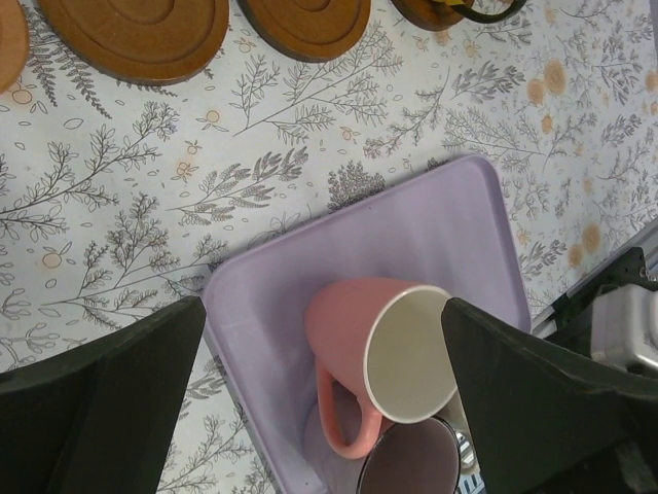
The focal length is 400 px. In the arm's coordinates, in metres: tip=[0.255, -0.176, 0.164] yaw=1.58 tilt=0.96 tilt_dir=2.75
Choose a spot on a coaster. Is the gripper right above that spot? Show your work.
Coaster: at (154, 41)
Where the gripper would land: (221, 275)
Error right in the picture: about -0.044 m
Error up in the picture: about 0.146 m
Picture right, in the arm's axes = (cos(yaw), sin(yaw)) = (cos(1.58), sin(1.58)) = (-0.009, 1.000)
Picture up, in the arm's axes = (-sin(yaw), cos(yaw)) = (-1.000, -0.009)
Move = error right * picture right + error up * picture up = -0.044 * (-0.009, 1.000) + 0.146 * (-1.000, -0.009) = (-0.146, -0.045) m
Target = tip + move = (0.255, -0.176) + (-0.146, -0.045) = (0.109, -0.221) m
Distance to move = sqrt((-0.146)^2 + (-0.045)^2) = 0.153 m
Lined up (within 0.02 m)? 0.153 >= 0.02, so no
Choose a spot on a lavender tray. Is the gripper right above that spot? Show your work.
Lavender tray: at (437, 228)
Where the gripper would land: (221, 275)
Error right in the picture: about 0.199 m
Error up in the picture: about 0.036 m
Picture right, in the arm's axes = (cos(yaw), sin(yaw)) = (cos(1.58), sin(1.58)) = (-0.009, 1.000)
Picture up, in the arm's axes = (-sin(yaw), cos(yaw)) = (-1.000, -0.009)
Move = error right * picture right + error up * picture up = 0.199 * (-0.009, 1.000) + 0.036 * (-1.000, -0.009) = (-0.038, 0.199) m
Target = tip + move = (0.255, -0.176) + (-0.038, 0.199) = (0.217, 0.023) m
Distance to move = sqrt((-0.038)^2 + 0.199^2) = 0.203 m
Lined up (within 0.02 m)? 0.203 >= 0.02, so no
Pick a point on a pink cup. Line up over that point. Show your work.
Pink cup: at (373, 328)
Where the gripper would land: (221, 275)
Error right in the picture: about 0.056 m
Error up in the picture: about -0.024 m
Picture right, in the arm's axes = (cos(yaw), sin(yaw)) = (cos(1.58), sin(1.58)) = (-0.009, 1.000)
Picture up, in the arm's axes = (-sin(yaw), cos(yaw)) = (-1.000, -0.009)
Move = error right * picture right + error up * picture up = 0.056 * (-0.009, 1.000) + (-0.024) * (-1.000, -0.009) = (0.023, 0.056) m
Target = tip + move = (0.255, -0.176) + (0.023, 0.056) = (0.278, -0.120) m
Distance to move = sqrt(0.023^2 + 0.056^2) = 0.061 m
Lined up before the move (within 0.02 m)? 0.061 >= 0.02, so no
